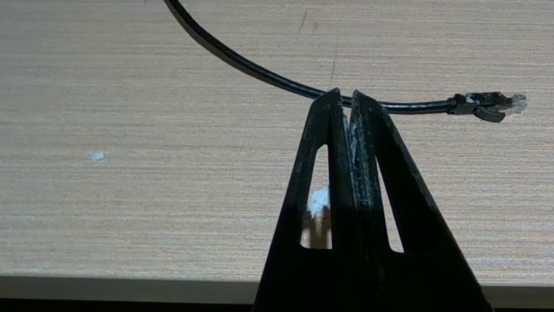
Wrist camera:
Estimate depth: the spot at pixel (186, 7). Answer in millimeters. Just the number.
325
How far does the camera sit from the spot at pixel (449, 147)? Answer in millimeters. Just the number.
251
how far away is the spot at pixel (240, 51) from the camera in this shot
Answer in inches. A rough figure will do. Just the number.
12
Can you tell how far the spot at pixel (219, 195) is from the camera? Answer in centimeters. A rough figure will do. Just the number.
24
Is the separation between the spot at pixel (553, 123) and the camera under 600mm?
yes
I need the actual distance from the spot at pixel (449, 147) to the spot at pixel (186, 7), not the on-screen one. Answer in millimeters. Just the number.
198
